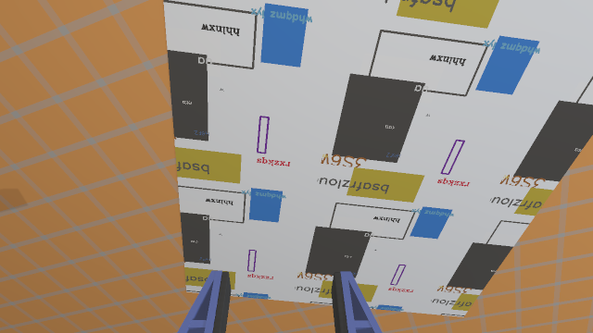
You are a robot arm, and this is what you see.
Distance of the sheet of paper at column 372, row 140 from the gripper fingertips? ~9.6 centimetres
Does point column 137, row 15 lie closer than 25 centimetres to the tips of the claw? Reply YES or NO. YES
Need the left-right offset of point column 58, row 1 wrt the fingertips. left 9.2 centimetres
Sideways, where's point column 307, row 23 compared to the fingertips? right 1.1 centimetres
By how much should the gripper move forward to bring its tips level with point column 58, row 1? ~9.1 centimetres
